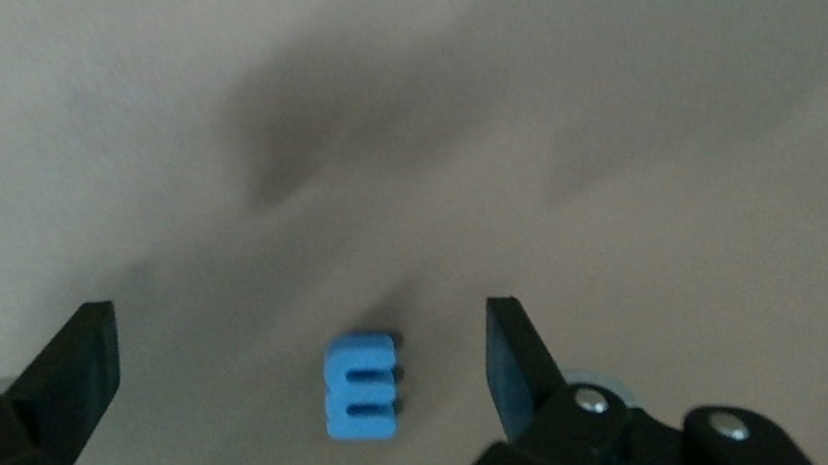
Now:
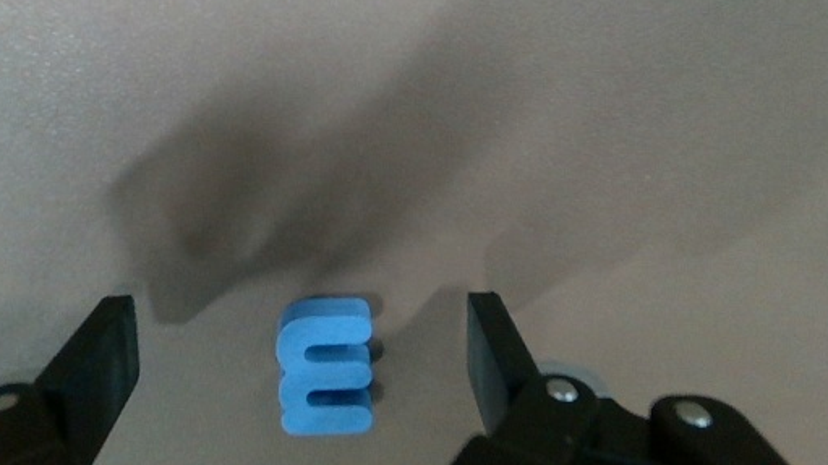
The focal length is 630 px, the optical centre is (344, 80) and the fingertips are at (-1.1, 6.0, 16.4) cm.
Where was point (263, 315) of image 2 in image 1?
[313, 344]
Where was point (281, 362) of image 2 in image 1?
[327, 382]
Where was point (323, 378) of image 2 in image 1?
[359, 395]
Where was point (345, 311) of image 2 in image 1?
[376, 344]
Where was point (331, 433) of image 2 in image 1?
[364, 438]
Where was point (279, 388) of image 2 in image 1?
[325, 402]
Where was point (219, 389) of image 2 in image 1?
[278, 403]
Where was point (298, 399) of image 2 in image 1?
[340, 411]
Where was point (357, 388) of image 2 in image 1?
[384, 403]
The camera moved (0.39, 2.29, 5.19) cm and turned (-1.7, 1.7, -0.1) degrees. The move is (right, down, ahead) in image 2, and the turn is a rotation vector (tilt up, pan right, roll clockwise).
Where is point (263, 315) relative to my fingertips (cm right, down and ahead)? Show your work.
Match in image 1: (313, 344)
Lens distortion: small
Corrected for the turn = (313, 344) rotated by (1.7, -1.7, 0.1) degrees = (294, 323)
Parallax in x = 294 − 263 = 31 px
Pixels from centre = 294 − 344 = -50 px
Depth = (focal length × move right − pixels from centre × move ahead) ÷ parallax = (630 × 0.39 − (-50) × 5.19) ÷ 31 = (245.7 − (-259.5)) ÷ 31 = 505.2 ÷ 31 = 16.3 cm
Right of the camera = (x − centre x) × depth ÷ focal length = (263 − 344) × 16.3 ÷ 630 = -2.1 cm
Down from the camera = (y − centre y) × depth ÷ focal length = (315 − 80) × 16.3 ÷ 630 = 6.1 cm
Offset = (right, down, depth) − fingertips = (-2.1, 6.1, 16.3) − (-1.1, 6.0, 16.4) = (-1.0, 0.1, -0.1) cm
Is that point where the fingertips would close? yes
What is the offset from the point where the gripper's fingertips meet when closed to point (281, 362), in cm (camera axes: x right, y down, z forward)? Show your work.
Match in image 1: (327, 382)
Lens distortion: small
Corrected for the turn = (327, 382) rotated by (1.7, -1.7, 0.1) degrees = (308, 360)
Parallax in x = 308 − 281 = 27 px
Pixels from centre = 308 − 344 = -36 px
Depth = (focal length × move right − pixels from centre × move ahead) ÷ parallax = (630 × 0.39 − (-36) × 5.19) ÷ 27 = (245.7 − (-186.84)) ÷ 27 = 432.54 ÷ 27 = 16.0 cm
Right of the camera = (x − centre x) × depth ÷ focal length = (281 − 344) × 16.0 ÷ 630 = -1.6 cm
Down from the camera = (y − centre y) × depth ÷ focal length = (362 − 80) × 16.0 ÷ 630 = 7.2 cm
Offset = (right, down, depth) − fingertips = (-1.6, 7.2, 16.0) − (-1.1, 6.0, 16.4) = (-0.5, 1.2, -0.4) cm
Is that point where the fingertips would close? maybe
